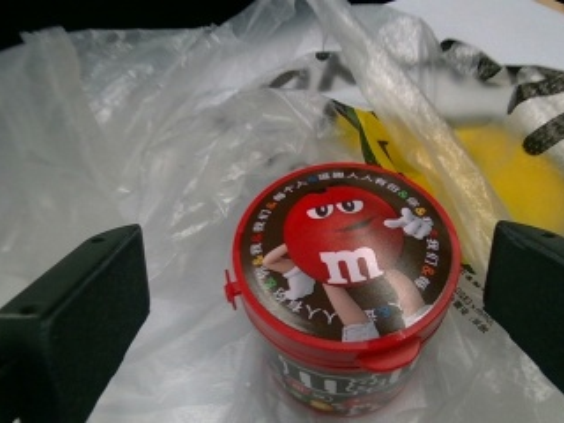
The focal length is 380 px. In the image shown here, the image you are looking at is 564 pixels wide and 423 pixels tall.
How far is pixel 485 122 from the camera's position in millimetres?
114

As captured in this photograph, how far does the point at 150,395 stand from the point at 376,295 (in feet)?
0.36

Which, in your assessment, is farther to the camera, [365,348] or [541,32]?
[541,32]

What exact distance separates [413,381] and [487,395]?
2.7 centimetres

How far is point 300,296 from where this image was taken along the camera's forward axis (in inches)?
3.90

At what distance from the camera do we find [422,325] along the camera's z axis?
9.3cm

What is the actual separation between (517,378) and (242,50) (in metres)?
0.18

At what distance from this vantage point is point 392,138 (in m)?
0.13

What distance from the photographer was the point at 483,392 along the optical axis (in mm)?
140

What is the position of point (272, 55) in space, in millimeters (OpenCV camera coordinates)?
(-4, -72, 177)

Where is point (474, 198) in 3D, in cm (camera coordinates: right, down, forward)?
(5.7, -0.4, 11.2)

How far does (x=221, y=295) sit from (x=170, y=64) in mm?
107

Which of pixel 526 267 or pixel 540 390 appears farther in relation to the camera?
pixel 540 390

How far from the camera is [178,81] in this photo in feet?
0.57

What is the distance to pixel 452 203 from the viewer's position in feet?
0.38

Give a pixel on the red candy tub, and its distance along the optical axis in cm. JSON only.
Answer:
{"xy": [344, 282], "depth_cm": 9.9}

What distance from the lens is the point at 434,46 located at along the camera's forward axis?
12.6 cm

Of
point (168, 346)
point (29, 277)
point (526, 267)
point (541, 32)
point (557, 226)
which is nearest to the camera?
point (526, 267)
